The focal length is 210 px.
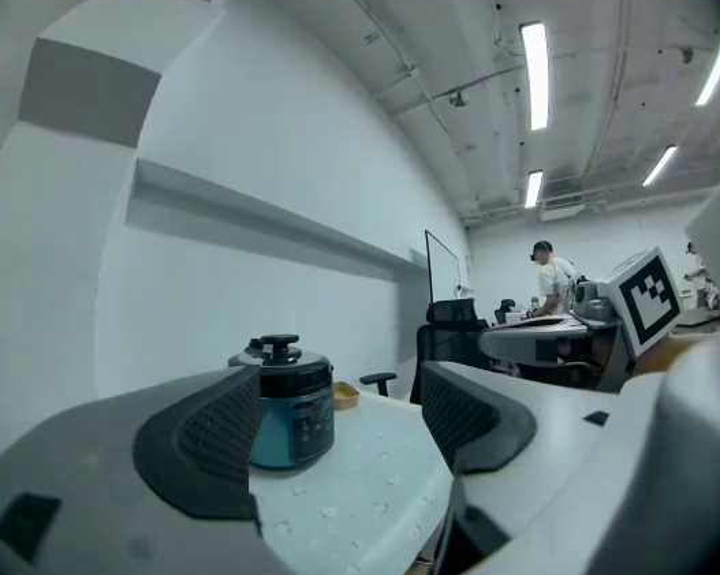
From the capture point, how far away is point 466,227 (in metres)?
4.677

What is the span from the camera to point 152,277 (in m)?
0.450

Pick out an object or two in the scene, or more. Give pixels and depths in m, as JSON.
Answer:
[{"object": "cooker", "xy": [294, 404], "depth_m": 0.347}]

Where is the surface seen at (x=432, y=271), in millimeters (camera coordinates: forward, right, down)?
(1539, 553, -119)

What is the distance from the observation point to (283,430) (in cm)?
33.1

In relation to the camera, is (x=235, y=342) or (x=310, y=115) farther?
(x=310, y=115)

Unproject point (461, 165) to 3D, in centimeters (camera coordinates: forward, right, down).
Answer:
(259.0, 152.1, -174.6)

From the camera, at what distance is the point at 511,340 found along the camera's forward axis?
0.175 meters

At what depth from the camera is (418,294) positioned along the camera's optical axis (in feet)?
6.830

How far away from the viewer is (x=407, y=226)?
165.2 centimetres

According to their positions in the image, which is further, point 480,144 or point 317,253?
point 480,144

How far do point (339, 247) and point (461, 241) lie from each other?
3.453 metres

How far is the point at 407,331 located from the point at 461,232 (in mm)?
3122

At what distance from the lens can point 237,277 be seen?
684 mm

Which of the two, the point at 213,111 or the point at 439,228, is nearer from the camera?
the point at 213,111

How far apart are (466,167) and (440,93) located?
5.623 feet

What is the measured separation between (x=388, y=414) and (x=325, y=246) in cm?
82.2

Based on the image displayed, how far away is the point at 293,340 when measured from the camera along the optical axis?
46.9 cm
